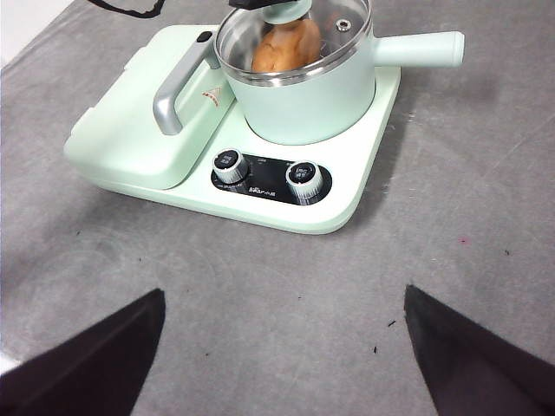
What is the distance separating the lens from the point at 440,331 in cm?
9.7

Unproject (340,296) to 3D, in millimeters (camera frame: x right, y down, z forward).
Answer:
(52, 84, 366)

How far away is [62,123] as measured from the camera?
2.125 feet

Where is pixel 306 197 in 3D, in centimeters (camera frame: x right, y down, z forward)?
(2.1, -0.9, 36.8)

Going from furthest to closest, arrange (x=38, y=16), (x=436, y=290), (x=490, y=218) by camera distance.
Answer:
(x=38, y=16) → (x=490, y=218) → (x=436, y=290)

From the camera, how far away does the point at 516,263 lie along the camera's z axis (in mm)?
344

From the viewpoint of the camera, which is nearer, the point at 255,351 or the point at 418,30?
the point at 255,351

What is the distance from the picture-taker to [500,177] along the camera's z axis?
395 millimetres

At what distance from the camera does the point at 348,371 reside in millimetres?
328

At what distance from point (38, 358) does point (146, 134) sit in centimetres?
38.1

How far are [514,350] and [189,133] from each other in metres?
0.387

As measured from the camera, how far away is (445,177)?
41.1cm

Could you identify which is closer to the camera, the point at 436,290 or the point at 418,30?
the point at 436,290

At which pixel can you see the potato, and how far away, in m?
[285, 45], 0.377 m

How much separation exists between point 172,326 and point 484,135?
1.267 feet

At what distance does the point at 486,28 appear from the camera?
0.524 metres

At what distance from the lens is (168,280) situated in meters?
0.423

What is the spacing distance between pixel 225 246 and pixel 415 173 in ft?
0.725
